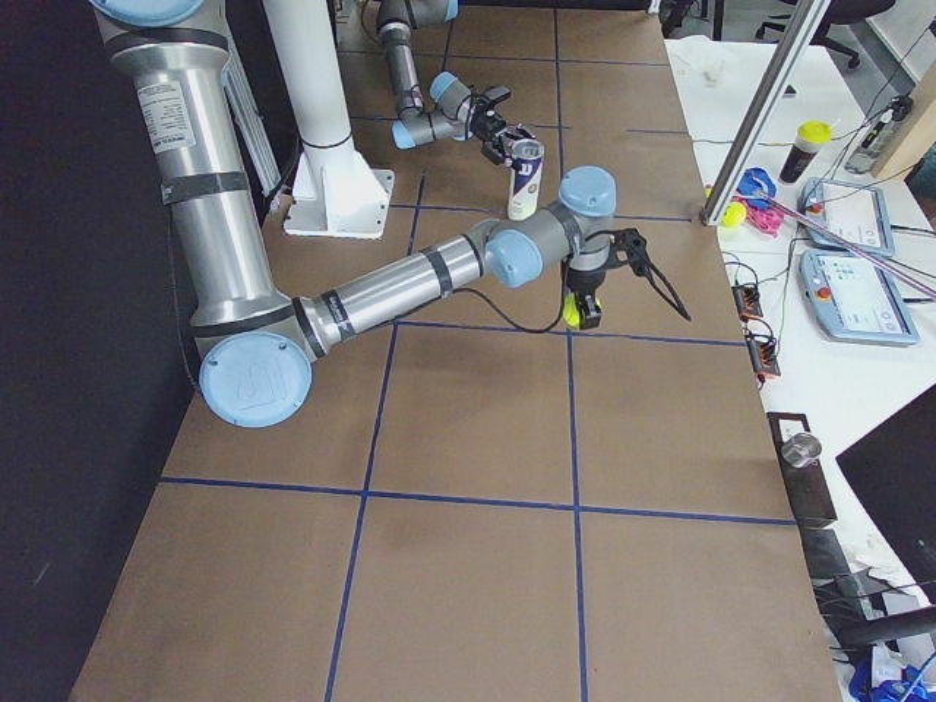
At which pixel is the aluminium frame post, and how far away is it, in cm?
(800, 24), 102.1 cm
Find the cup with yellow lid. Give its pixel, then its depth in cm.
(810, 135), 156.1 cm
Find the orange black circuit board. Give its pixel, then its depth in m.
(746, 296), 1.379 m
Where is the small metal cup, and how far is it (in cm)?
(802, 449), 108.5 cm
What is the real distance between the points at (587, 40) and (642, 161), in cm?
72.2
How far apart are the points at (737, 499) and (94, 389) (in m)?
1.191
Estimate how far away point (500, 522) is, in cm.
98.8
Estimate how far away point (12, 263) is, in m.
0.747
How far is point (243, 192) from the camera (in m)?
0.593
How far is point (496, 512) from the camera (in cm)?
100.3
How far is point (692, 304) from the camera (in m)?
1.289
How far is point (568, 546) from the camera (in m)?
0.969
